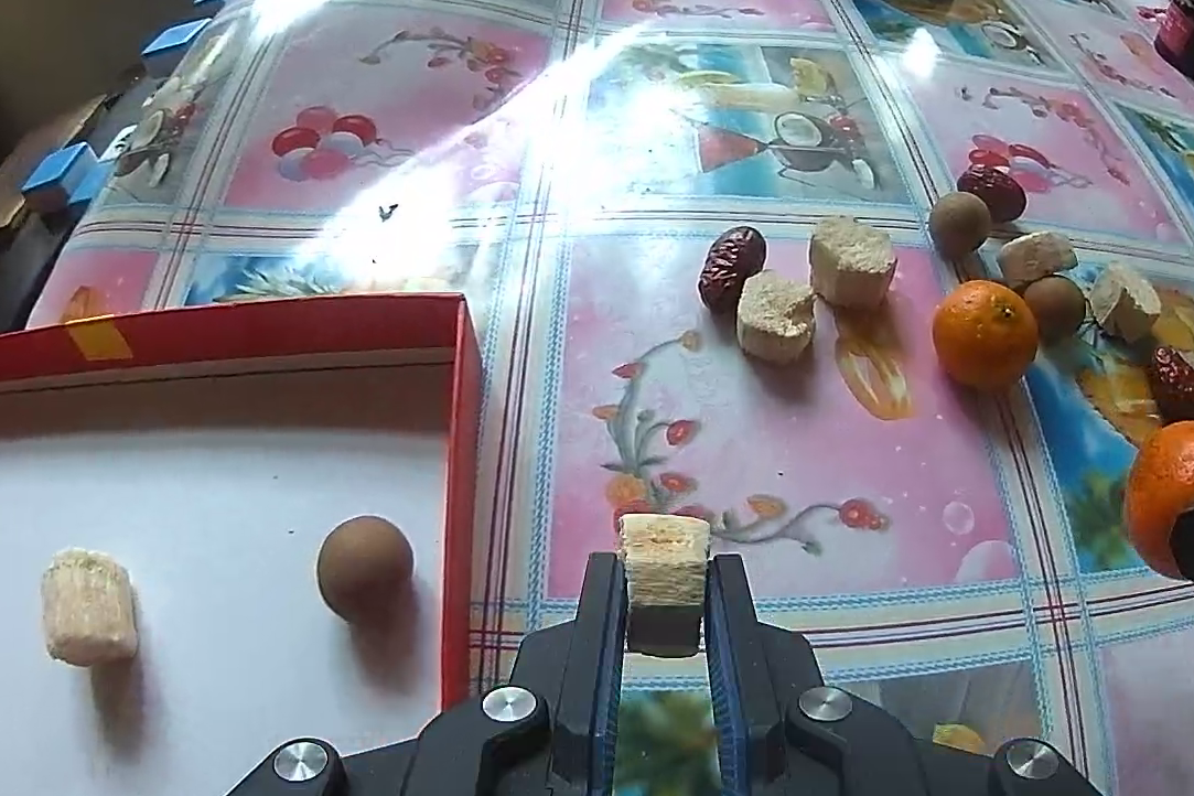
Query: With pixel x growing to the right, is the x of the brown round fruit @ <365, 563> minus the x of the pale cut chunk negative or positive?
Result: Negative
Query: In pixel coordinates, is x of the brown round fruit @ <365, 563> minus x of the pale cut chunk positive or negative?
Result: Negative
